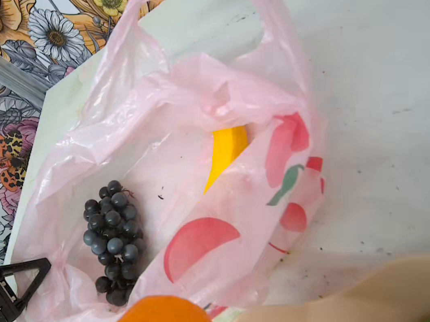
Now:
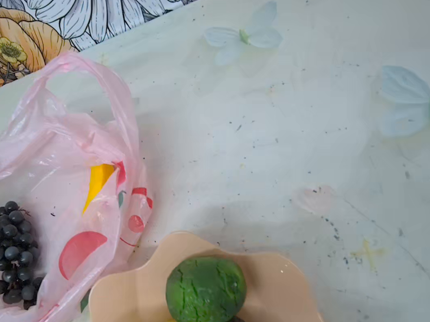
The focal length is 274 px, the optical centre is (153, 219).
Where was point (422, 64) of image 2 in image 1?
out of view
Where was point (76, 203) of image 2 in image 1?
[190, 183]
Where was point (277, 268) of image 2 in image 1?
out of view
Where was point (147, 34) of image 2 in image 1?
out of view
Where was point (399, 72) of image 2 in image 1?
out of view
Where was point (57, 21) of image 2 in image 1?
out of view
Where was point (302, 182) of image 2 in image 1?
out of view
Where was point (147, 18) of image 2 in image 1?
out of view
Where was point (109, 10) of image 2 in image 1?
out of view
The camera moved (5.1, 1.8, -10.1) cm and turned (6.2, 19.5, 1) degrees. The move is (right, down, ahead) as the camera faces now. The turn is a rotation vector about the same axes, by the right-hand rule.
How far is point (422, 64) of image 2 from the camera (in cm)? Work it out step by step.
Same point in image 1: out of view, so can't triangulate
Depth ≈ 28.6 cm
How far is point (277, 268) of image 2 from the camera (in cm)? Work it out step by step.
Same point in image 1: out of view, so can't triangulate
Depth ≈ 22.1 cm
